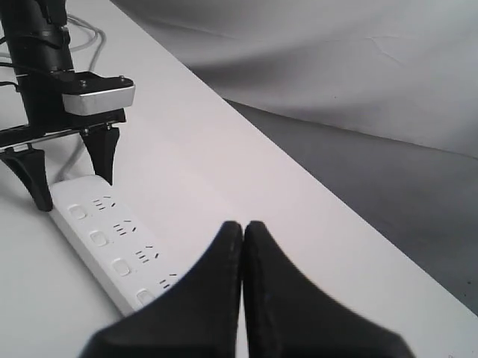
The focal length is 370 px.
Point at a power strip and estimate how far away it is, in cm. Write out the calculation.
Pixel: (122, 253)
Edges: (81, 258), (136, 218)
Apparent size = √((136 - 81)² + (258 - 218)²) = 68 px
True size ≈ 7.1 cm
Depth = focal length × true size / apparent size = 370 × 7.1 / 68 = 38.6 cm
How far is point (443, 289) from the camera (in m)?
0.594
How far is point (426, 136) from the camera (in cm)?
82.3
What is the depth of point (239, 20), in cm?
99.6
